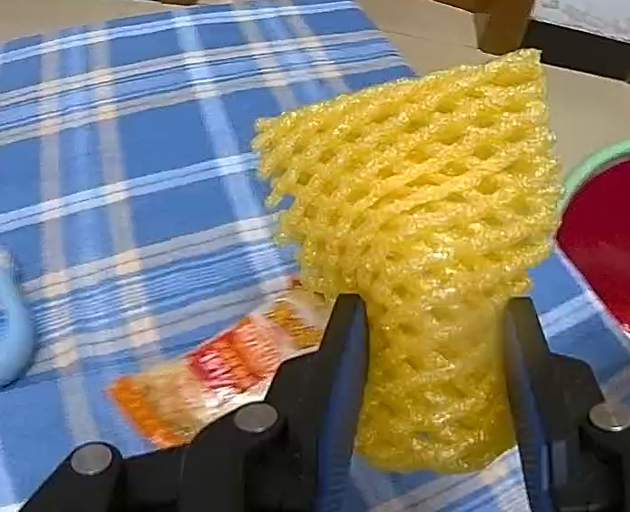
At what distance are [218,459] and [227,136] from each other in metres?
0.267

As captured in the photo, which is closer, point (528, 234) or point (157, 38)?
point (528, 234)

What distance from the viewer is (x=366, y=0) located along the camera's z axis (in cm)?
145.1

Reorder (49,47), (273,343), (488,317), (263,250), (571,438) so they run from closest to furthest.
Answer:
(571,438), (488,317), (273,343), (263,250), (49,47)

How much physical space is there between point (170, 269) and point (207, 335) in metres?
0.040

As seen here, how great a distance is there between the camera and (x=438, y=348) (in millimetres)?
109

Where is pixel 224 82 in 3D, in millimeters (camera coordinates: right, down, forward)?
(-62, -110, 351)

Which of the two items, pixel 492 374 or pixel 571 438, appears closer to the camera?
pixel 571 438

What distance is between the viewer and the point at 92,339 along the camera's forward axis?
0.782ft

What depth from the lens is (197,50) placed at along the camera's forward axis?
368mm

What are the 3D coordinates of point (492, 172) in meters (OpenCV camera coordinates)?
(0.037, -0.017, 0.113)

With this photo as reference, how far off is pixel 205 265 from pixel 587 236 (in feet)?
1.065

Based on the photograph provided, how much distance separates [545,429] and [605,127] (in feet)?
4.524

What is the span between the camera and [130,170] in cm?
29.8

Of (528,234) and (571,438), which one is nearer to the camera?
(571,438)

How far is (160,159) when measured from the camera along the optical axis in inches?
12.02

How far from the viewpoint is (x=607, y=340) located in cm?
25.4

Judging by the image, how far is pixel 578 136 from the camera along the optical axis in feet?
3.927

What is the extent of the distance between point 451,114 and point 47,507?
0.108 meters

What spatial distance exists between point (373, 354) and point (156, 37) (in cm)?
33.4

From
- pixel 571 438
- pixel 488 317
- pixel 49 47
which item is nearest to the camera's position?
pixel 571 438

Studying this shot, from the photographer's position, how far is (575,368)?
89 mm

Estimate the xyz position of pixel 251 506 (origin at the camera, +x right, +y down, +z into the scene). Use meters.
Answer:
(-0.010, 0.034, 0.070)
